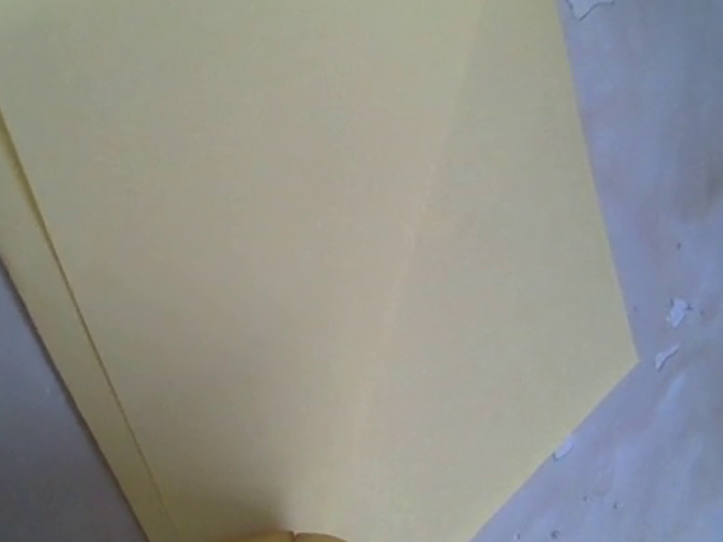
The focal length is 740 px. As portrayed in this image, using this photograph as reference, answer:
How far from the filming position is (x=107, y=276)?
0.07 m

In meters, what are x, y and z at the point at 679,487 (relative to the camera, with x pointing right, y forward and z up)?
(0.073, 0.174, -0.050)

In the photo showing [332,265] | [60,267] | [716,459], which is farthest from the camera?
[716,459]

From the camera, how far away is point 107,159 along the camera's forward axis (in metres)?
0.07

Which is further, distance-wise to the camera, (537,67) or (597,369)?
(597,369)

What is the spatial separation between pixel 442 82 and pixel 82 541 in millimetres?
77

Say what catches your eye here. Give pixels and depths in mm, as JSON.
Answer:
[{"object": "paper", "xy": [299, 226], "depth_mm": 92}]

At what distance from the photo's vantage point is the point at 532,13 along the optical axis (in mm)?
121

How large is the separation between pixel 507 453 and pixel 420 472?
22 millimetres

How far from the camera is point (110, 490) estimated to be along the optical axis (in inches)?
3.00

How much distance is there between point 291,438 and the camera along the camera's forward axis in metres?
0.09

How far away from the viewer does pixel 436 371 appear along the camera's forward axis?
112 mm

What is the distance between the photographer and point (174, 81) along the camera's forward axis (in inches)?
3.09

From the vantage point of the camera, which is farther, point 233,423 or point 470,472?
point 470,472

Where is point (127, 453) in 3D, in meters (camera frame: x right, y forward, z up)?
(-0.026, 0.077, -0.020)

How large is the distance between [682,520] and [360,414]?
0.11 m

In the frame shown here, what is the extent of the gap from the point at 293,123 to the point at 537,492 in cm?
8.3

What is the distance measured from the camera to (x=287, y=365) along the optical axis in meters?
0.09
